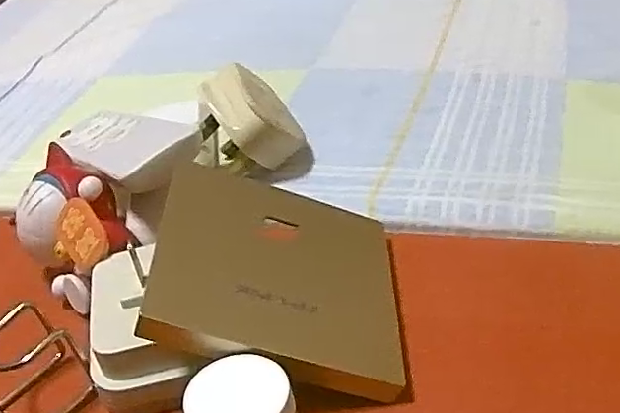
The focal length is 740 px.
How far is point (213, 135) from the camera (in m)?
0.33
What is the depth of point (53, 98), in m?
0.44
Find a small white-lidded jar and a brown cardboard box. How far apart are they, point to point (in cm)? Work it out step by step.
Small white-lidded jar: pixel (241, 410), depth: about 20.1 cm
Brown cardboard box: pixel (273, 272), depth: about 24.9 cm
Difference across the image: about 4.0 cm
Depth difference = 24.9 - 20.1 = 4.8 cm
Total distance = sqrt(difference across the image^2 + depth difference^2) = sqrt(4.0^2 + 4.8^2) = 6.2 cm
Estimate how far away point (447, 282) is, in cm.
27.7
